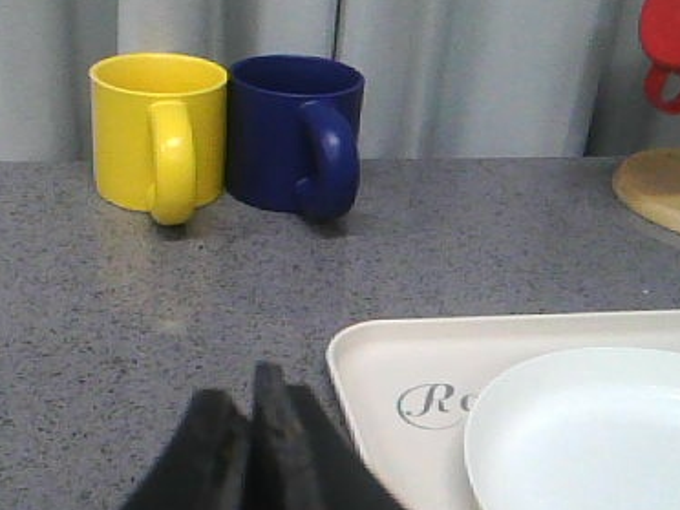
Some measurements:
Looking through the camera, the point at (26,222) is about 544 mm away.
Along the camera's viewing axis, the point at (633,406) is 426 mm out.
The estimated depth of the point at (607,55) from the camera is 698 mm.
